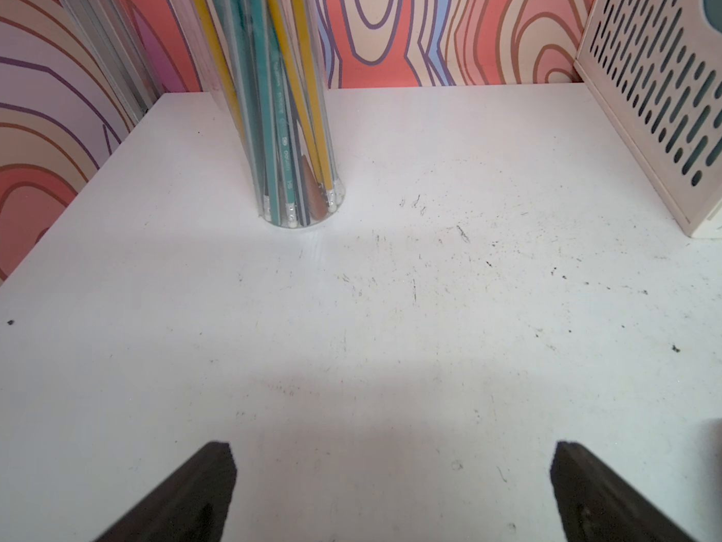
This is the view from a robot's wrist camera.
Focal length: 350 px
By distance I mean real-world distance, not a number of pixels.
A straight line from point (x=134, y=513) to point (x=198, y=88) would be 45 cm long.
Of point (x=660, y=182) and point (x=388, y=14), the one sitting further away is point (x=388, y=14).
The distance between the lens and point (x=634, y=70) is 27 cm.
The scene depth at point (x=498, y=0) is 34 cm.
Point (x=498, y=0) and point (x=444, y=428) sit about 38 cm from each other.
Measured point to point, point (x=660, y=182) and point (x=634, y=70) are 10 cm apart.
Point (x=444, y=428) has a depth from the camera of 16 cm.
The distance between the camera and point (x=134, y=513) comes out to 7 cm.
